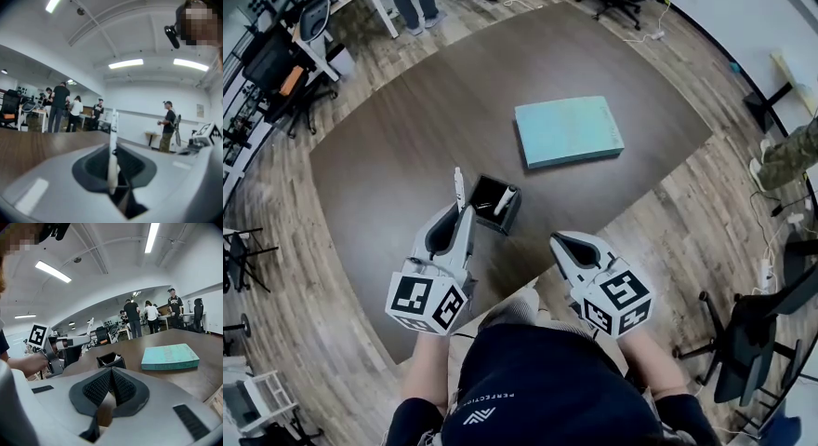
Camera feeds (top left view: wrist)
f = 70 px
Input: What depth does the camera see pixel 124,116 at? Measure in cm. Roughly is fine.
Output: 322 cm.
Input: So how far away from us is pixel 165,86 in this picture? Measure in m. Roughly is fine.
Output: 2.38 m.
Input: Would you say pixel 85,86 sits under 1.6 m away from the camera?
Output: No.
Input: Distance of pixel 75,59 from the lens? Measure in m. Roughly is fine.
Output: 2.08 m.
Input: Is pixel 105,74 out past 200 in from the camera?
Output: No.
